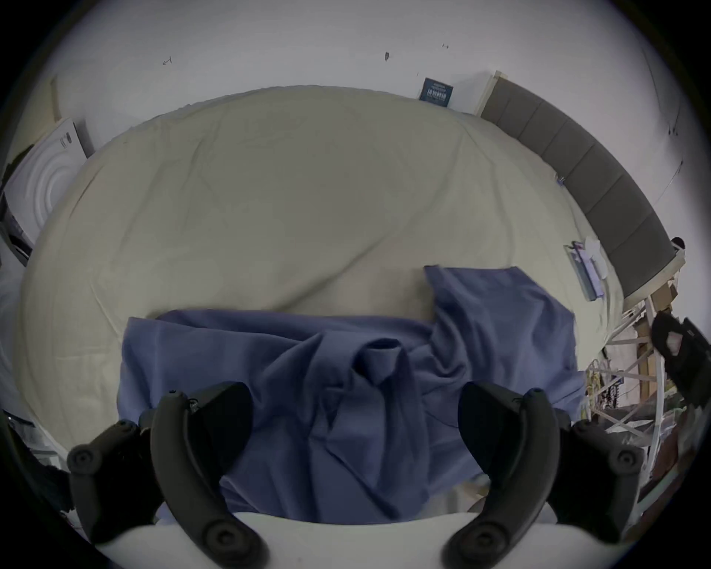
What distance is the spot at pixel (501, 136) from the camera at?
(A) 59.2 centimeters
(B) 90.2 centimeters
(A) 59.2 centimeters
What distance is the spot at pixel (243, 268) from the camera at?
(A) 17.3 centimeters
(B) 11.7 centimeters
(A) 17.3 centimeters
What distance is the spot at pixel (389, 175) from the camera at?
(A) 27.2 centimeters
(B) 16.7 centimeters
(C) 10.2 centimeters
(A) 27.2 centimeters
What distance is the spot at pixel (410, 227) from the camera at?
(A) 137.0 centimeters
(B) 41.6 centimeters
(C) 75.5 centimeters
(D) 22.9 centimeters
(D) 22.9 centimeters
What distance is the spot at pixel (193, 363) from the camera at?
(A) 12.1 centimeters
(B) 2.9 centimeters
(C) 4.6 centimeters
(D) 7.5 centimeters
(A) 12.1 centimeters
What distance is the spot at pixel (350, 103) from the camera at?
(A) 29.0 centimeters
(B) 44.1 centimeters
(B) 44.1 centimeters
